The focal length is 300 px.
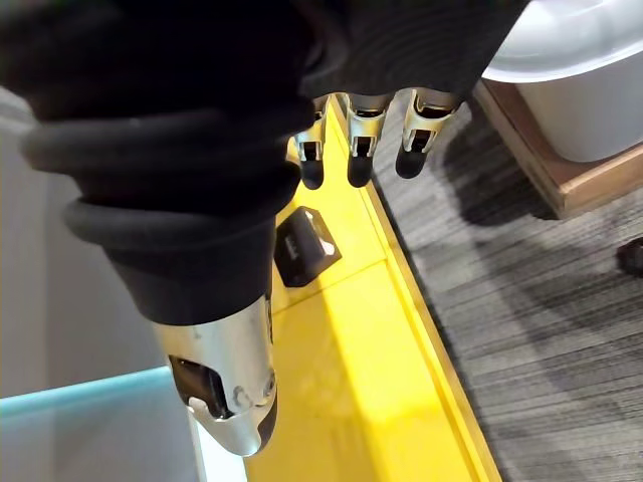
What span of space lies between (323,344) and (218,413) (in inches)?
17.22

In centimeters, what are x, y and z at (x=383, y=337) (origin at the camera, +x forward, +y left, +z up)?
(45.3, -10.3, -12.8)

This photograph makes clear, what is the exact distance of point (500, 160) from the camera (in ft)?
1.895

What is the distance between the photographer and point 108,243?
6.6cm

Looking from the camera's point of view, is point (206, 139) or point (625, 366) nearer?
point (206, 139)

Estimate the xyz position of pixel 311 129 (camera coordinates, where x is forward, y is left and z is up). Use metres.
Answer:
(0.148, 0.001, 0.059)

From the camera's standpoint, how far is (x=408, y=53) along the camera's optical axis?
0.077 metres

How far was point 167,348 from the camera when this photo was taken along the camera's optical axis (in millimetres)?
85

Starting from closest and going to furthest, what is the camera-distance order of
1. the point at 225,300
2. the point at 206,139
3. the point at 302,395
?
1. the point at 206,139
2. the point at 225,300
3. the point at 302,395

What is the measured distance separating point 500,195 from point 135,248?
0.648m

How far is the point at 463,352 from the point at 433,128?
1.825ft

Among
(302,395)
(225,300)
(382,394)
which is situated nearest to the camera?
(225,300)

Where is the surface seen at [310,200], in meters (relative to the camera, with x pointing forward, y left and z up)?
(0.564, 0.006, 0.094)

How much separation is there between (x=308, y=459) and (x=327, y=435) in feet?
0.197

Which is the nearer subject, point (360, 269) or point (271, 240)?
point (271, 240)

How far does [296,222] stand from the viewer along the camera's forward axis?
520 millimetres

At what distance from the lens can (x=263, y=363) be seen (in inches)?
3.82

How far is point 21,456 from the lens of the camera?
0.605 m

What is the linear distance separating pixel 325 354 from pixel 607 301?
447 mm

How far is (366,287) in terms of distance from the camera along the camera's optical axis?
1.570 ft

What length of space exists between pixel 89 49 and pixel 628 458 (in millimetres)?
711

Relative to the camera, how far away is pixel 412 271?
2.169 ft

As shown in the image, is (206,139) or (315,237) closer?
(206,139)
